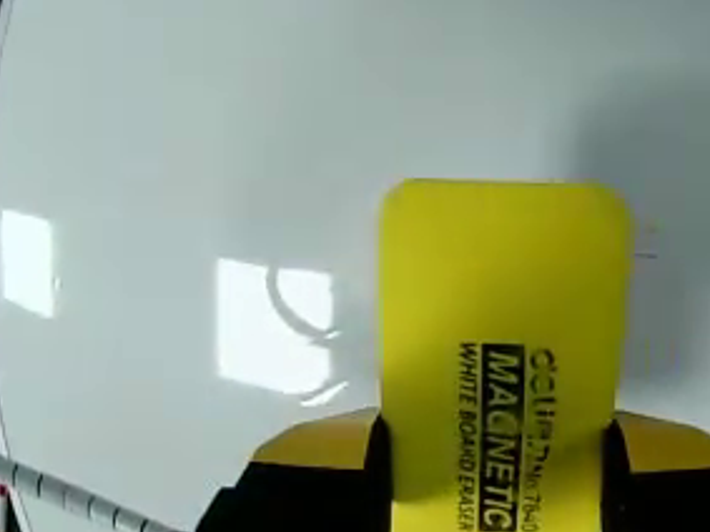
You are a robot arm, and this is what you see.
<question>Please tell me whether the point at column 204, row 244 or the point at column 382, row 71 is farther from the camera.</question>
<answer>The point at column 204, row 244</answer>
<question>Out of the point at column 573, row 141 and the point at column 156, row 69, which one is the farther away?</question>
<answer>The point at column 156, row 69</answer>
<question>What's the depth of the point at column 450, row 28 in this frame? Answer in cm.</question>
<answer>19.0 centimetres</answer>
